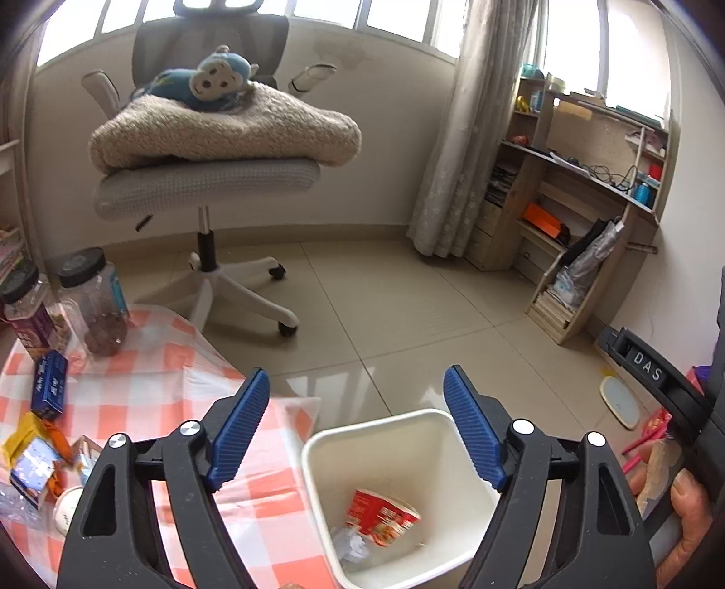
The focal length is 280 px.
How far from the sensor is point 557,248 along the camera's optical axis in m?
1.098

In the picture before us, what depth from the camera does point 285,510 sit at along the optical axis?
9.22 inches

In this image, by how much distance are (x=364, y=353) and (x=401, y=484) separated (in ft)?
1.403

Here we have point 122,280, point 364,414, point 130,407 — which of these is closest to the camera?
point 130,407

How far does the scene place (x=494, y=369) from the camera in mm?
843

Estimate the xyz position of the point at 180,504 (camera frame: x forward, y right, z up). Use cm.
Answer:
(4.1, -4.1, -4.7)

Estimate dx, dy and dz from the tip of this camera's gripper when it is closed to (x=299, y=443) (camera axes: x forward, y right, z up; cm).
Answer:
(19.9, -7.5, -15.4)

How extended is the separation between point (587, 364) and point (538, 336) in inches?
11.69

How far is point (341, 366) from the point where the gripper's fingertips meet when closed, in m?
0.653

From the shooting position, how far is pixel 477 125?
3.206 feet

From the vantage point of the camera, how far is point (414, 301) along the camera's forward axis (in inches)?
42.99

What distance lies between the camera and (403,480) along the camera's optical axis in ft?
1.458

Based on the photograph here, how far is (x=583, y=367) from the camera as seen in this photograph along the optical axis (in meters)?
0.895

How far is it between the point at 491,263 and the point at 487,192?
0.397 metres

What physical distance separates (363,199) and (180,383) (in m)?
1.227

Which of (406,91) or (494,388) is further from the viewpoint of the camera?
(406,91)

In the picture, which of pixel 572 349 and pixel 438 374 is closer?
pixel 438 374

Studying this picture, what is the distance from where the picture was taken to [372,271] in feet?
4.005

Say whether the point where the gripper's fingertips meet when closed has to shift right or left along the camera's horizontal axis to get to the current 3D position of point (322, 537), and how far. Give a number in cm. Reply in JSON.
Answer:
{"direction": "left", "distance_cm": 3.6}

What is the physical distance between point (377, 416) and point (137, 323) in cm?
57.6

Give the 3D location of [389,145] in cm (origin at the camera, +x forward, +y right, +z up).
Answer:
(121.3, 16.2, 75.6)

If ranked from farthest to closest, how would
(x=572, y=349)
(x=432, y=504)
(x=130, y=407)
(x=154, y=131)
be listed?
(x=572, y=349)
(x=432, y=504)
(x=154, y=131)
(x=130, y=407)

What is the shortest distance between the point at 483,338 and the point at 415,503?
70.0 cm

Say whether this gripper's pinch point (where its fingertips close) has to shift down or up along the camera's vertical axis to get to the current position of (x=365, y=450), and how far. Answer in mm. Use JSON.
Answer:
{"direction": "down", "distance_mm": 182}

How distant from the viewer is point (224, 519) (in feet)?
0.675

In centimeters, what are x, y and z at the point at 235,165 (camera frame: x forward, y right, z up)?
(41.2, -21.1, 23.3)
